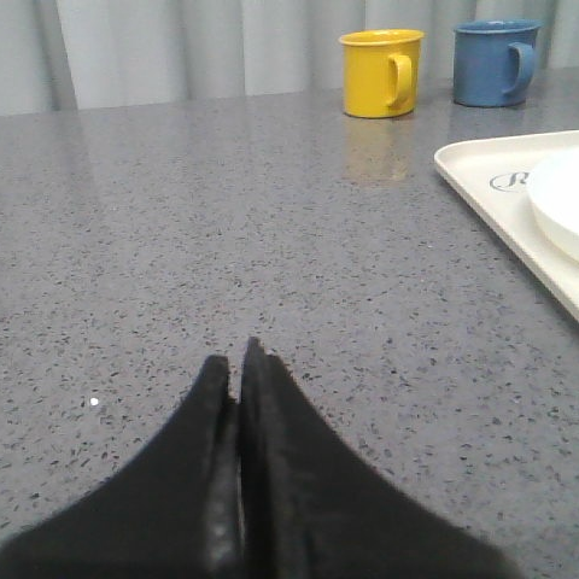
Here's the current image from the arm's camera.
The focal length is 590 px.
Does dragging the yellow mug at (380, 57) leftward take it away from the middle of the image? Answer: No
Which edge of the image, left or right, should be trimmed inward to remove the yellow mug at (380, 57) while keeping the blue mug at (495, 59)? Answer: Left
